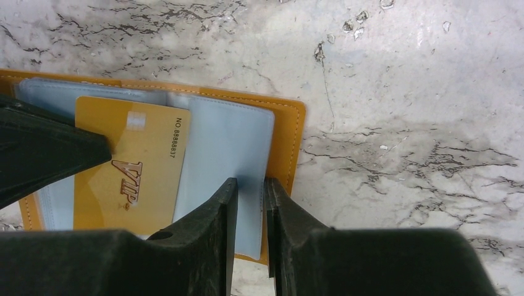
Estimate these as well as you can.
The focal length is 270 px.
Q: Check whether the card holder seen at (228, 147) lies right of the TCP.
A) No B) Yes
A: A
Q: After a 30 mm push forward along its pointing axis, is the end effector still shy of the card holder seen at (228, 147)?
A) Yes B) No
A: B
